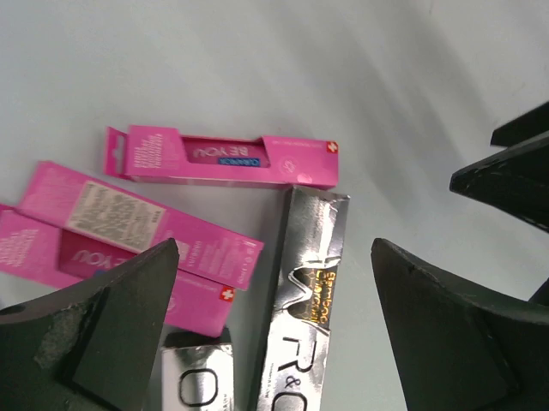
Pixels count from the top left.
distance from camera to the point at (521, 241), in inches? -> 13.7 inches, roughly.
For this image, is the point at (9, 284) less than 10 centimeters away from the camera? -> No
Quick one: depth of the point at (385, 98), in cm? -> 32.3 centimeters, roughly.
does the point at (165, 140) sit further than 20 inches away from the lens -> No
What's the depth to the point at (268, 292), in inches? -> Roughly 10.4 inches.
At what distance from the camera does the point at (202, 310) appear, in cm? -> 23.3 centimeters.
